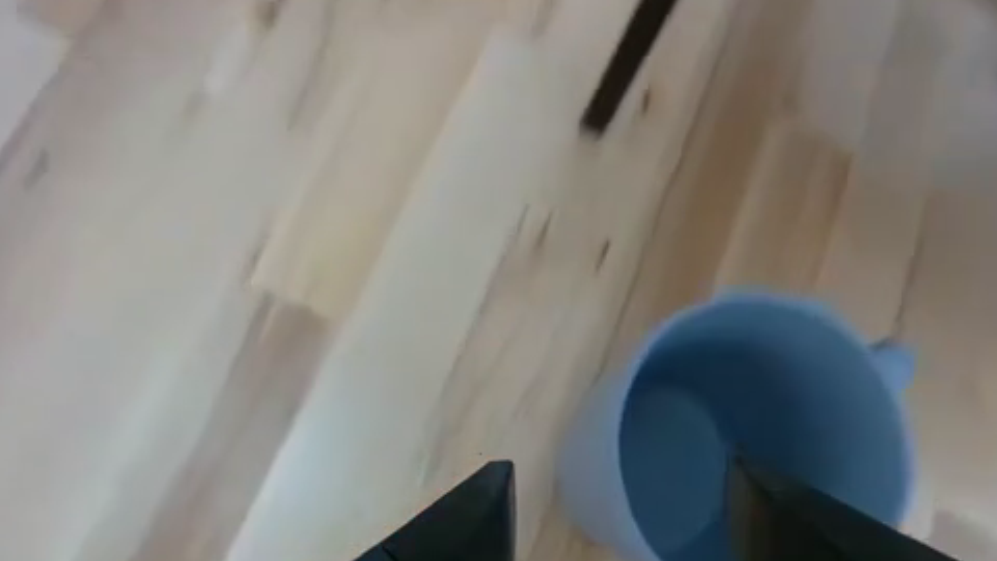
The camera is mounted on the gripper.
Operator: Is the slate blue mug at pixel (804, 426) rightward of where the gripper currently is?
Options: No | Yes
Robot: Yes
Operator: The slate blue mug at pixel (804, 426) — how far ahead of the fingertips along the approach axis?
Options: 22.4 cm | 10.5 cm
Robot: 10.5 cm
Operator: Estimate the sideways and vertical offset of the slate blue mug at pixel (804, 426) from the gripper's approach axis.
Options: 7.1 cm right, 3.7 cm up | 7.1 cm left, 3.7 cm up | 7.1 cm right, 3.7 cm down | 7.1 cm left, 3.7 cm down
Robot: 7.1 cm right, 3.7 cm down
